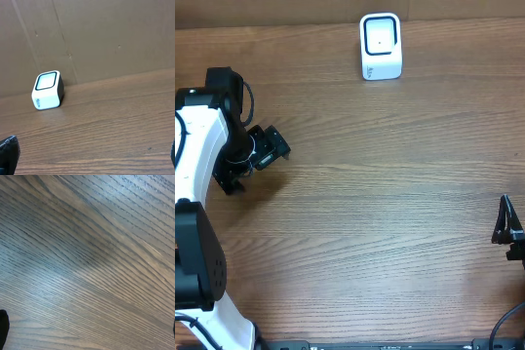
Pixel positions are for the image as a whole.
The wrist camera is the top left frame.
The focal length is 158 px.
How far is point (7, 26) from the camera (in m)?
0.589
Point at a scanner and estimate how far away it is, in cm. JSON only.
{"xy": [47, 91], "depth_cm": 51.4}
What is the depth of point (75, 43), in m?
0.596
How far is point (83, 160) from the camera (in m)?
0.312
